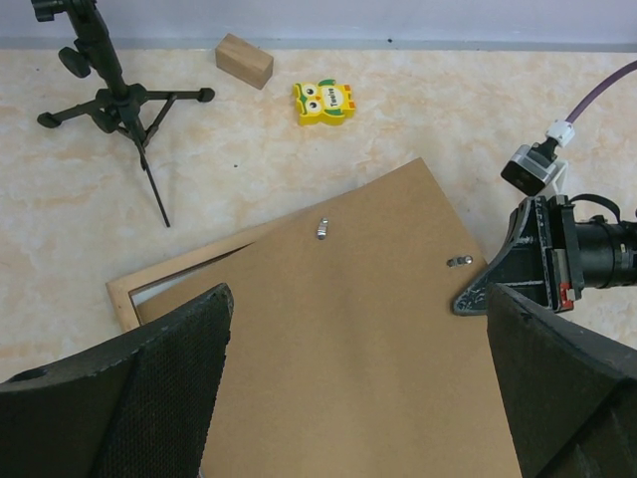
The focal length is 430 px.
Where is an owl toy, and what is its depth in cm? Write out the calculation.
Position in the image: (324, 102)
Edge pixels: (296, 106), (352, 99)
Size in the image = √((352 - 296)² + (106 - 99)²) = 56 px
Real size ≈ 6.7 cm
Depth = focal length · real size / size in the image = 430 · 6.7 / 56 = 51.4 cm
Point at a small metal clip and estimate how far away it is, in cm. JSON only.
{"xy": [324, 221], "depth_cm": 40.4}
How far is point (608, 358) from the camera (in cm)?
8.3
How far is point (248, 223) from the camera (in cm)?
45.7
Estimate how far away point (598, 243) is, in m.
0.359
